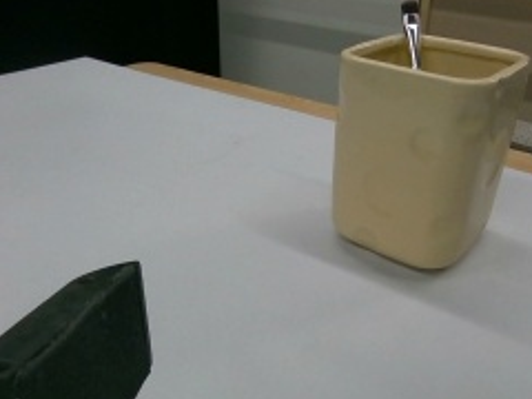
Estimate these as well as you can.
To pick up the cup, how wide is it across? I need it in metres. approximately 0.094 metres
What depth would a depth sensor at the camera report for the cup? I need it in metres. approximately 0.228 metres
